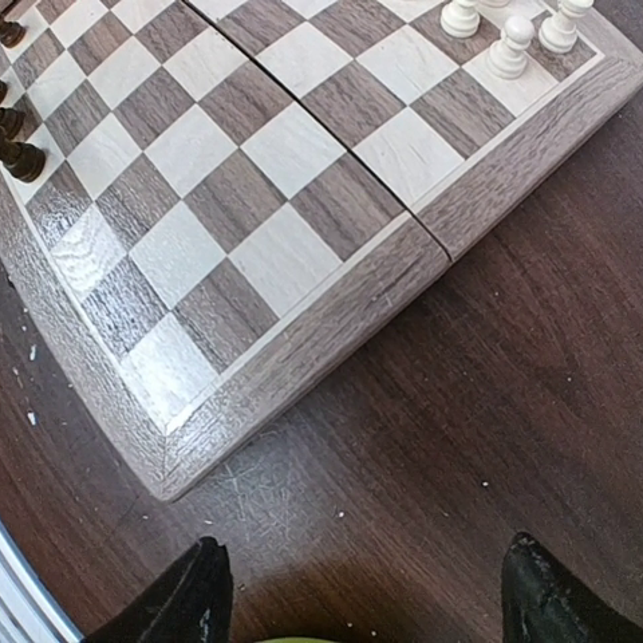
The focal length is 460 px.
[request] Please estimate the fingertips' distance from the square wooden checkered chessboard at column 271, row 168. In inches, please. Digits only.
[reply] 5
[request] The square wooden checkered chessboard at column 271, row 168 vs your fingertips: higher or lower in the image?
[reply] higher
